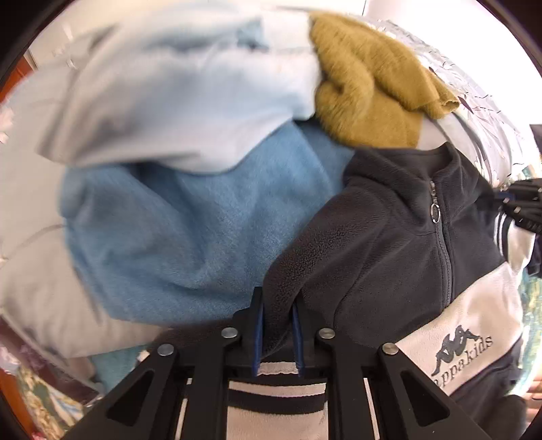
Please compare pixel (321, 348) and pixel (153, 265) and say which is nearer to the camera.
Pixel (321, 348).

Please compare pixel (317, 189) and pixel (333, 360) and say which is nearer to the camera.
Pixel (333, 360).

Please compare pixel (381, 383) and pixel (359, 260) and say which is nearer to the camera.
Pixel (381, 383).

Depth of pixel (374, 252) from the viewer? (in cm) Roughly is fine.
13 cm.

